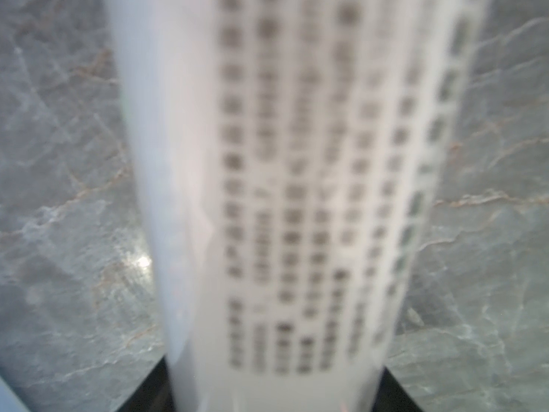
If I'm looking through this camera, how far away is the spot at 1,350?
Answer: 10.0 cm.
Can you see whether the spot at 363,380 or the spot at 69,292 is farther from the camera?
Answer: The spot at 69,292.
How far is the spot at 77,380 from where the picture was taken?
Answer: Around 10.7 cm.
Which has the larger depth value, the spot at 66,178 or the spot at 156,352?
Answer: I think the spot at 156,352.
If I'm looking through this camera, how far away is the spot at 423,234?
Answer: It's about 8.0 cm away.
